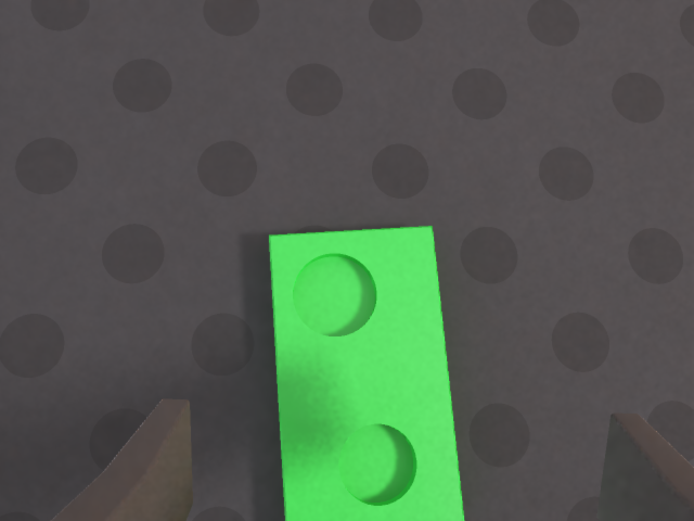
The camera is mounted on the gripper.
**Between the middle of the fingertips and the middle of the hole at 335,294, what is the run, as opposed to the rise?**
~4.1 centimeters

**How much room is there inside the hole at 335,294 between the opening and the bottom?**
~0.4 centimeters

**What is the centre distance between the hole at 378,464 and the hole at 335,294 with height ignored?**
~4.7 centimeters

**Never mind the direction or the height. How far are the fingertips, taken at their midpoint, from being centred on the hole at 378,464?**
~0.6 centimeters

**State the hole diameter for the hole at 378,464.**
~2.1 centimeters

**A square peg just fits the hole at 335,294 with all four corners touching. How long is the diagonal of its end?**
~2.4 centimeters

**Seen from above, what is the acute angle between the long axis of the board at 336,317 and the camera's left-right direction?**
~85°

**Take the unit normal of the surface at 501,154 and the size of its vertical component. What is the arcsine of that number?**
~90°

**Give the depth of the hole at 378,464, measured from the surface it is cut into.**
~0.5 centimeters

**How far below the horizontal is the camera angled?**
~77°

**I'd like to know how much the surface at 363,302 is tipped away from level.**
~0°

